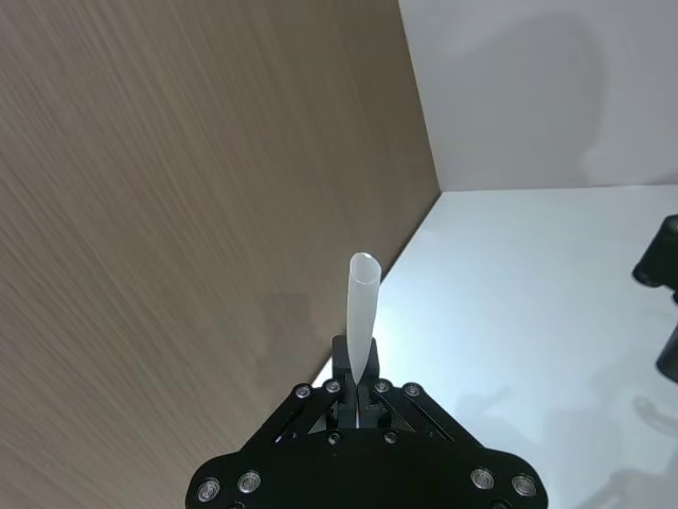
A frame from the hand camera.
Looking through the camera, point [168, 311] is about 34.8 centimeters away.
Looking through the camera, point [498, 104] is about 66.3 centimeters away.
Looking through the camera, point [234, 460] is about 10.0 centimeters away.
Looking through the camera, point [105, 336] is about 30.5 centimeters away.
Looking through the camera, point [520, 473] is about 9.6 centimeters away.
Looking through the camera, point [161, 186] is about 33.2 centimeters away.
